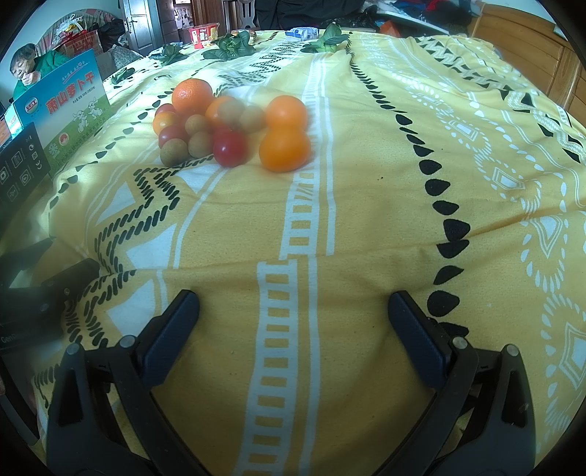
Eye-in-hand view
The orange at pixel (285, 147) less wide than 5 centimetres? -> Yes.
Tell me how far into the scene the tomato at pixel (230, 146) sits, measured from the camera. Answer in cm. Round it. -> 15 centimetres.
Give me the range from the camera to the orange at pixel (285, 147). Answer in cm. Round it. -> 14 centimetres.
